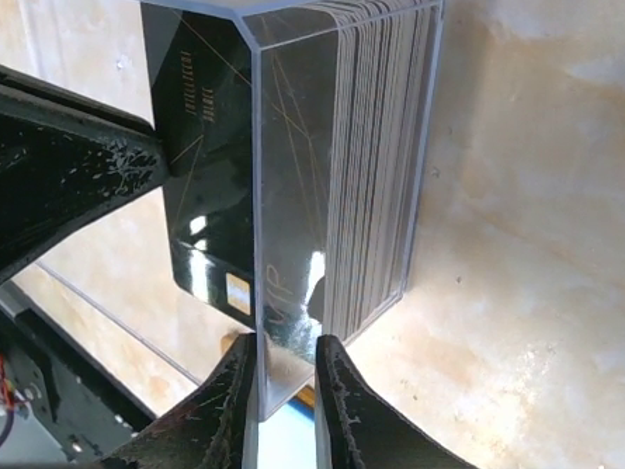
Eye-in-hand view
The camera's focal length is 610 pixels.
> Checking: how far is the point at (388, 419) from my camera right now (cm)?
9.1 centimetres.
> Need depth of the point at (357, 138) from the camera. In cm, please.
Looks like 12.9 centimetres.
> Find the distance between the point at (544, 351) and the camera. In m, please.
About 0.157 metres.
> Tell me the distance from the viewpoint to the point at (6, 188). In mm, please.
It's about 130 millimetres away.
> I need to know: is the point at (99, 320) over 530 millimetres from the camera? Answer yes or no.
No
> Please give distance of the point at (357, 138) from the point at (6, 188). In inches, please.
They're about 3.0 inches apart.
